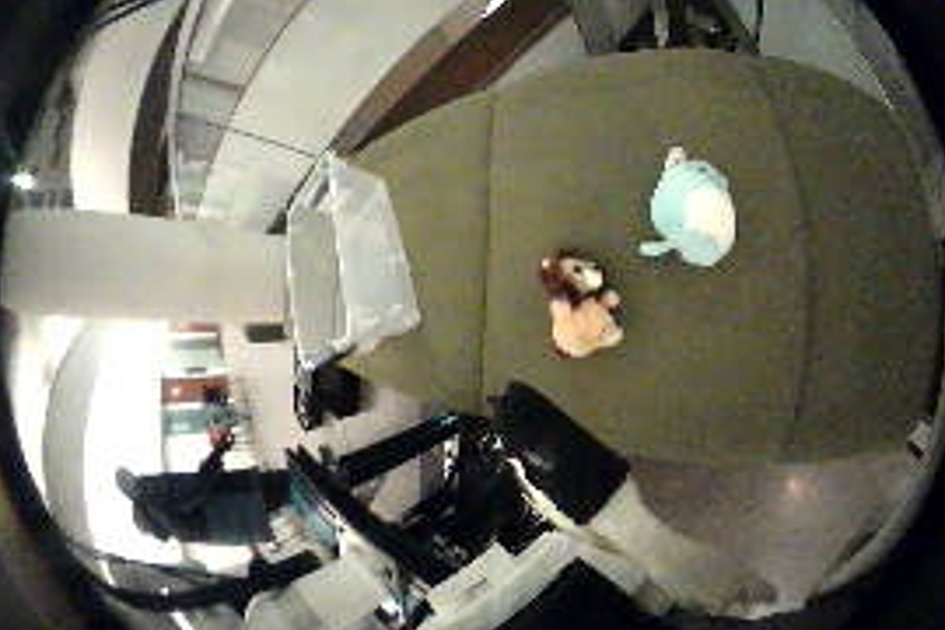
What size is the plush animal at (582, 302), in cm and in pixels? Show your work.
Actual size ≈ 13.1 cm
Edge pixels: (572, 254), (592, 350)
Size in the image = √((592 − 572)² + (350 − 254)²) = 98 px
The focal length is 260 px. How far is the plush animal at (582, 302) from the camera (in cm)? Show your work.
Depth = focal length × actual size / size in the image = 260 × 13.1 / 98 = 34.8 cm
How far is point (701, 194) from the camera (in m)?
0.221
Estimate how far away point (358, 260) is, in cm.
45.7
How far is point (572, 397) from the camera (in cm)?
40.7
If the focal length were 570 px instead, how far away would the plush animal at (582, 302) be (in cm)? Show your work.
Depth = focal length × actual size / size in the image = 570 × 13.1 / 98 = 76.2 cm
